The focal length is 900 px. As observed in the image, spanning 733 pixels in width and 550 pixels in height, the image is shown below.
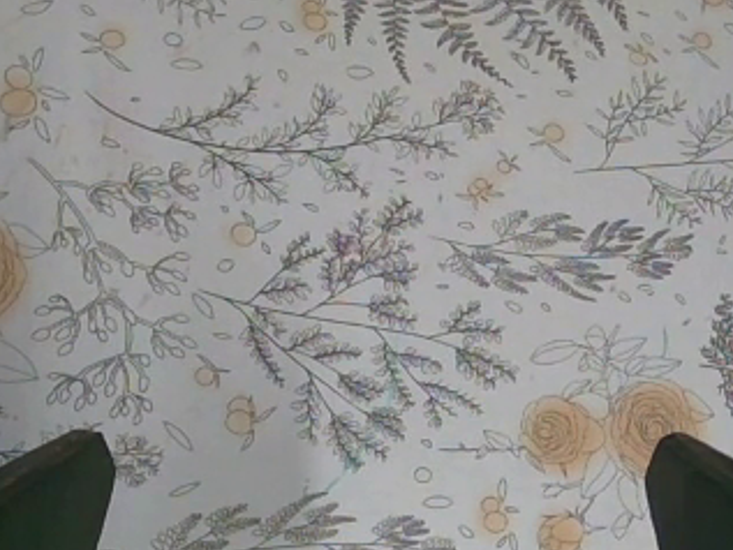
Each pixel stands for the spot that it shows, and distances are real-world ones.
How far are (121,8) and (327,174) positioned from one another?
0.100 metres

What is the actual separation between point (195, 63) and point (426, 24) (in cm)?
9.5

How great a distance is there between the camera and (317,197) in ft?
1.134

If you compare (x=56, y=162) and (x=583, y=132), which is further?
(x=583, y=132)

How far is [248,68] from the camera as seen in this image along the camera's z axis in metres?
0.355

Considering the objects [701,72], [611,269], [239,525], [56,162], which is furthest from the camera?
[701,72]

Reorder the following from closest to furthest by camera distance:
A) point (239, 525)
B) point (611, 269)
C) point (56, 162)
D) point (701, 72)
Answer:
point (239, 525) → point (56, 162) → point (611, 269) → point (701, 72)

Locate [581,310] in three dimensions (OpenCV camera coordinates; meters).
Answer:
(0.085, 0.014, 0.354)

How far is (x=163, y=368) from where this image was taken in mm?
318

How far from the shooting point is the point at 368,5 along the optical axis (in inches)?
14.63

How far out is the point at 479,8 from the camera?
1.250 ft

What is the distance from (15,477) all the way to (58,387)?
0.652 feet

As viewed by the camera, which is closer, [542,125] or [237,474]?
[237,474]

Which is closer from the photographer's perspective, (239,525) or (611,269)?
(239,525)

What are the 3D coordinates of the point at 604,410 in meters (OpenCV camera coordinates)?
(0.093, 0.053, 0.344)

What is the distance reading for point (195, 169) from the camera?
340mm

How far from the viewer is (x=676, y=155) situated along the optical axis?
0.380 m

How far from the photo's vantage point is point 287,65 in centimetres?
35.8

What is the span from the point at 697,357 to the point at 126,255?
22.6 centimetres

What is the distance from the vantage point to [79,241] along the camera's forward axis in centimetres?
32.5

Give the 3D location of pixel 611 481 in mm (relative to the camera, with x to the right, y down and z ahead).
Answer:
(94, 79, 337)

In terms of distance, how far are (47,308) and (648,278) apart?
0.757 feet

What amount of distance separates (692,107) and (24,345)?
286mm
